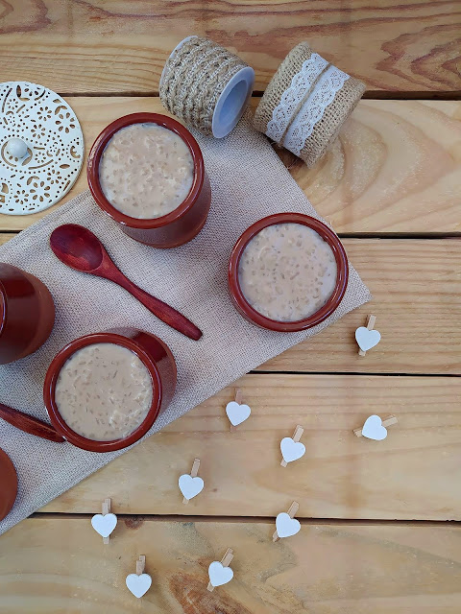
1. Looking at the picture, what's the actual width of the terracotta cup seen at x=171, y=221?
3.5 inches, roughly.
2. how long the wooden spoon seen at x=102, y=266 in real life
I'd guess 4.9 inches.
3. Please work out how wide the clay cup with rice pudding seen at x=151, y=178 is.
Maybe 2.9 inches.
